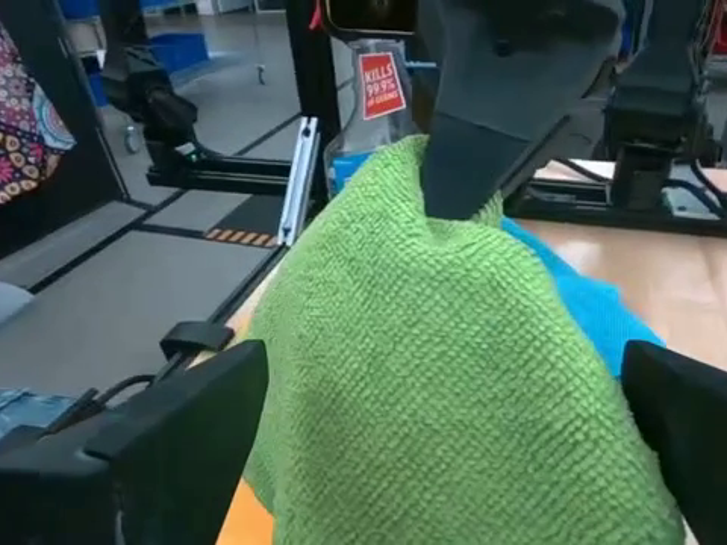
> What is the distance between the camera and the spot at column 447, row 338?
I'd estimate 10.1 cm.
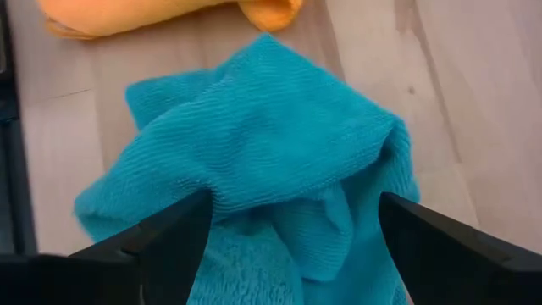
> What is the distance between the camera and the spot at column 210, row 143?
I'd estimate 9.8 cm.
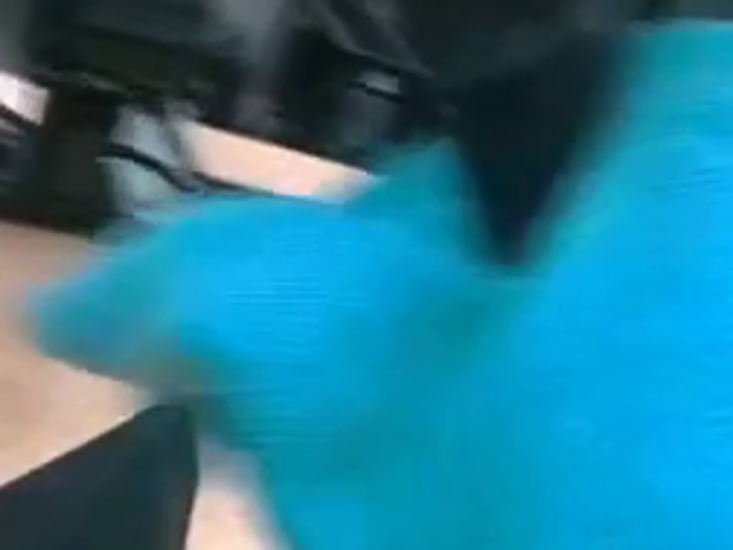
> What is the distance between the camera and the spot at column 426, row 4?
I'd estimate 15.3 cm.
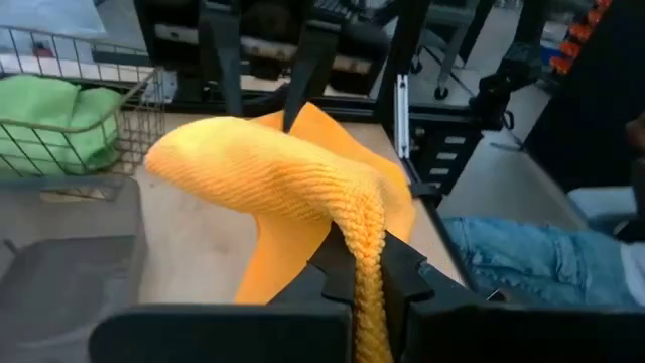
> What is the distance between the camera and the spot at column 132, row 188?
I'd estimate 33.0 cm.
